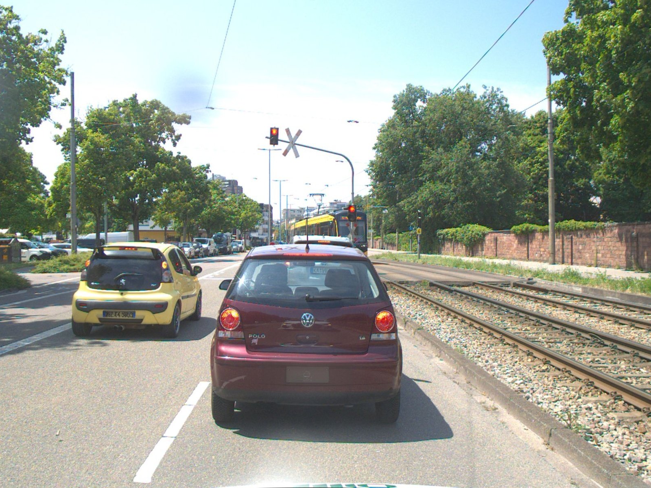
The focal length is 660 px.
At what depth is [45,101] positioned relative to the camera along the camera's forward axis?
23.6 m

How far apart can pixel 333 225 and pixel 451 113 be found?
3056 centimetres

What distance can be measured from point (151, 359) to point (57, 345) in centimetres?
190

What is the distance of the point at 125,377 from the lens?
23.7 feet

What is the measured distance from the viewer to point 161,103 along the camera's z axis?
5020 cm

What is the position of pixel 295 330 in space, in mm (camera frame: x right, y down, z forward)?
(-239, 642, 5132)

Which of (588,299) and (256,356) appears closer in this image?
(256,356)

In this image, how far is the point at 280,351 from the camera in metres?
5.15

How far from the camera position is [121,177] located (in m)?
47.0

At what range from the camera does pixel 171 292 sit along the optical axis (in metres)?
9.95

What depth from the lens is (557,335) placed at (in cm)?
1128

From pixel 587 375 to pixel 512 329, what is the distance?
14.0 feet

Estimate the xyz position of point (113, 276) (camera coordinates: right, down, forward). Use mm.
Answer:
(-3145, 455, 9679)

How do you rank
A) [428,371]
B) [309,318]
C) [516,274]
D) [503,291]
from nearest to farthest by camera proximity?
[309,318]
[428,371]
[503,291]
[516,274]

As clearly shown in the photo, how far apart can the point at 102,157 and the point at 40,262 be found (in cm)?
790

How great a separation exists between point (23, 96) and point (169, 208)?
138 feet

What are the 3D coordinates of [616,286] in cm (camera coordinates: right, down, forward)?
(832, 117, 1900)

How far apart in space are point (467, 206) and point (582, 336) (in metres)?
59.0

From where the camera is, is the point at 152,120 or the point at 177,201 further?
the point at 177,201

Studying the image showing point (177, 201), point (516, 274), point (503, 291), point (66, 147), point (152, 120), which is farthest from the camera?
point (177, 201)

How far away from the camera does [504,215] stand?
73034mm

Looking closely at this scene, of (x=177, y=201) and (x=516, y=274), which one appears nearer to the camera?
(x=516, y=274)

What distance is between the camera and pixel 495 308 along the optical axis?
1596 centimetres
